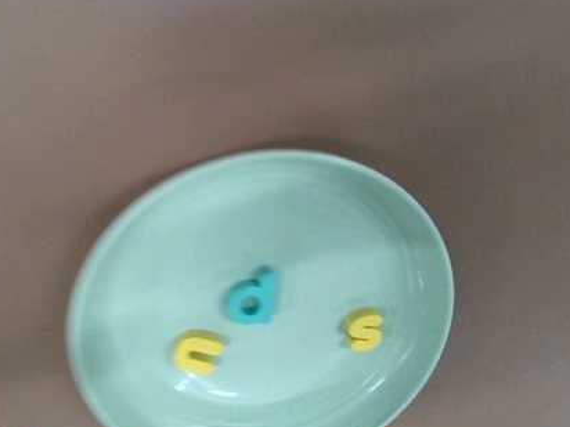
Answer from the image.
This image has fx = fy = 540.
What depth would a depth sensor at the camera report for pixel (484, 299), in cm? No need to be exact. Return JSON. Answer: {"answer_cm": 33}
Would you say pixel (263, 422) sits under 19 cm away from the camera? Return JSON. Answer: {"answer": false}
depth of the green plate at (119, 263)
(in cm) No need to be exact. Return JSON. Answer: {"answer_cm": 25}
